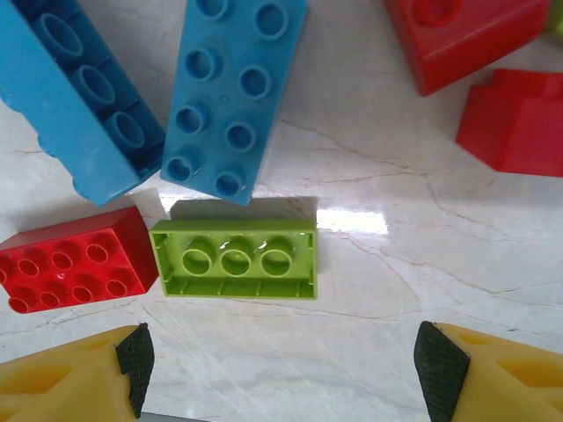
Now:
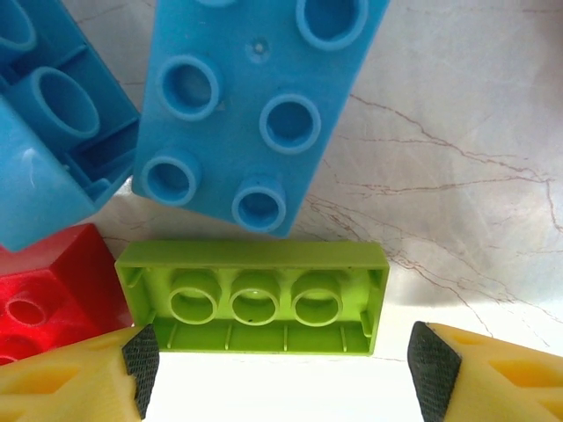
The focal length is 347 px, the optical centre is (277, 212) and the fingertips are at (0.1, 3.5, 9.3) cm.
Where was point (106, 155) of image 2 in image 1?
[148, 160]
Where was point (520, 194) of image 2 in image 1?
[409, 184]
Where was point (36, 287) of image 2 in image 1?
[103, 239]
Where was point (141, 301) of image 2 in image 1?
[164, 256]
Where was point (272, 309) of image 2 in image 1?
[247, 264]
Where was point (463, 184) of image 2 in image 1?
[369, 177]
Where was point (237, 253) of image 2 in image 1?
[223, 225]
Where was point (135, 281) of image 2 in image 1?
[160, 244]
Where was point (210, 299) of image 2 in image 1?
[207, 257]
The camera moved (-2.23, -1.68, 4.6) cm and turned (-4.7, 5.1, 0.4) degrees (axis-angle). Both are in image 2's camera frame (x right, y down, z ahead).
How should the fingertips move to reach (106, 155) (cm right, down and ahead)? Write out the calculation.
Match in image 1: (148, 160)
Lens distortion: small
With the camera's turn undone = (148, 160) rotated by (4.7, -5.1, -0.4) degrees = (109, 129)
Disparity in y = 129 - 155 = -26 px
Pixels from centre = 129 - 212 = -83 px
Depth = (focal length · move down - pixels from centre · move ahead) / disparity = (347 · (-1.68) - (-83) · 4.6) / (-26) = (-582.96 - (-381.8)) / (-26) = -201.16 / (-26) = 7.7 cm
Right of the camera = (x - centre x) · depth / focal length = (106 - 277) · 7.7 / 347 = -3.8 cm
Down from the camera = (y - centre y) · depth / focal length = (155 - 212) · 7.7 / 347 = -1.3 cm
From the fingertips = (right, down, depth) - fingertips = (-3.8, -1.3, 7.7) - (0.1, 3.5, 9.3) = (-3.9, -4.8, -1.6) cm
Is that point where the fingertips would close? no
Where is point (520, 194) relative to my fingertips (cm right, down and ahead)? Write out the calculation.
Match in image 1: (409, 184)
Lens distortion: small
With the camera's turn undone = (409, 184) rotated by (4.7, -5.1, -0.4) degrees = (376, 156)
Disparity in x = 376 - 520 = -144 px
Pixels from centre = 376 - 277 = 99 px
Depth = (focal length · move right - pixels from centre · move ahead) / disparity = (347 · (-2.23) - 99 · 4.6) / (-144) = (-773.81 - 455.4) / (-144) = -1229.21 / (-144) = 8.5 cm
Right of the camera = (x - centre x) · depth / focal length = (520 - 277) · 8.5 / 347 = 6.0 cm
Down from the camera = (y - centre y) · depth / focal length = (194 - 212) · 8.5 / 347 = -0.4 cm
From the fingertips = (right, down, depth) - fingertips = (6.0, -0.4, 8.5) - (0.1, 3.5, 9.3) = (5.9, -3.9, -0.8) cm
Is that point where the fingertips would close? no
